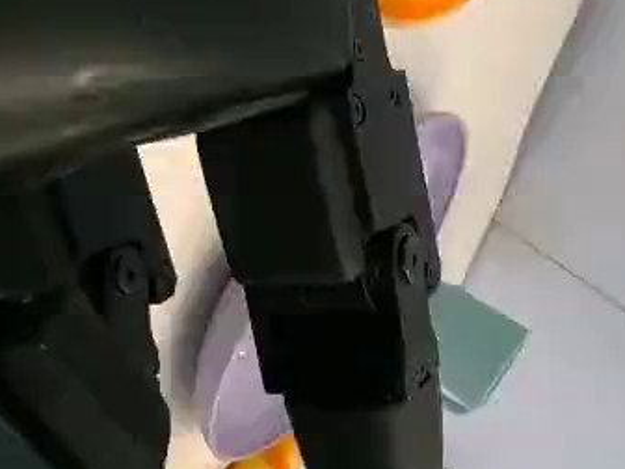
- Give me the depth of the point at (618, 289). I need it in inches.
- 24.7 inches, roughly.
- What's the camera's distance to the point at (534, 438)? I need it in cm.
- The point at (534, 438) sits about 79.0 centimetres away.
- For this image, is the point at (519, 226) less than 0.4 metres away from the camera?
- nope
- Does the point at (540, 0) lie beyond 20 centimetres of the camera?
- yep
